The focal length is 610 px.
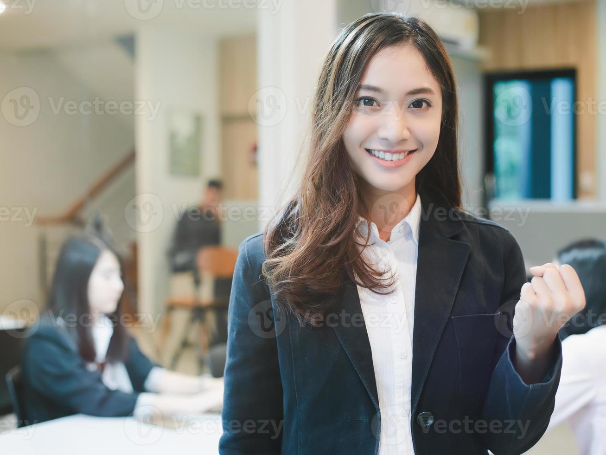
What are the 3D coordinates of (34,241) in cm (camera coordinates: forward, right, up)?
(287, -126, -7)

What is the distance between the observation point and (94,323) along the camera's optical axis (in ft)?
7.93

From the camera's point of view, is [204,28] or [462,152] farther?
[204,28]

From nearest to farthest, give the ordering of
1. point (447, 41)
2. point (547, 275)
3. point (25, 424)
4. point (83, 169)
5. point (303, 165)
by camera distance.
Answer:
point (547, 275) → point (303, 165) → point (25, 424) → point (83, 169) → point (447, 41)

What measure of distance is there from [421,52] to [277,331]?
0.51 m

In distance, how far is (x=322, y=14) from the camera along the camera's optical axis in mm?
2923

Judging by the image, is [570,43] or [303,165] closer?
[303,165]

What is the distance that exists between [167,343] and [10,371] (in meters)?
0.92

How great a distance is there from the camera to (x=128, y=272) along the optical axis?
2.92m

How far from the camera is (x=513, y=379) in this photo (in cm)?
94

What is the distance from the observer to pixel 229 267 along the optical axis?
3.19m

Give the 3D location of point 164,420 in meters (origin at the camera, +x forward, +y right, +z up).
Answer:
(1.80, -0.41, -0.57)

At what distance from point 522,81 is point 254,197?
411cm

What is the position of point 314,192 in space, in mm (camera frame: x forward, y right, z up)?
(1037, 20, 59)

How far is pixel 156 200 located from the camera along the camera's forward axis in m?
2.99

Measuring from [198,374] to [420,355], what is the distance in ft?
7.77

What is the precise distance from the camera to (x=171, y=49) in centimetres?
303

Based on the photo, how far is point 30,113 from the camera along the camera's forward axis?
9.25 ft

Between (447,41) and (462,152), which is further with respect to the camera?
(447,41)

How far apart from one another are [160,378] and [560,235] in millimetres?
1933

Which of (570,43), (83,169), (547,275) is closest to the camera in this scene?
(547,275)

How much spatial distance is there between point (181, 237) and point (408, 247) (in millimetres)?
2156

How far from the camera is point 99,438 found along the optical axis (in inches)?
63.7
